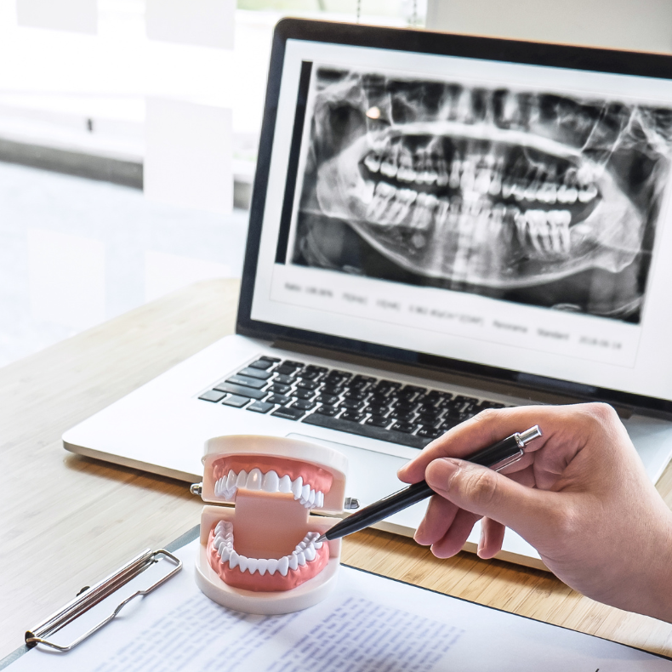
### Let me know the depth of the laptop. Report lengths in cm. No need to be exact.
97 centimetres

### How far is the spot at column 133, row 511 from where the picture was taken (cm)? No need to be exact.
86 centimetres

### how far apart the laptop keyboard at pixel column 342, row 400 and the laptop at pixel column 461, row 248
Report lengths in cm. No need to be exact.
12 centimetres

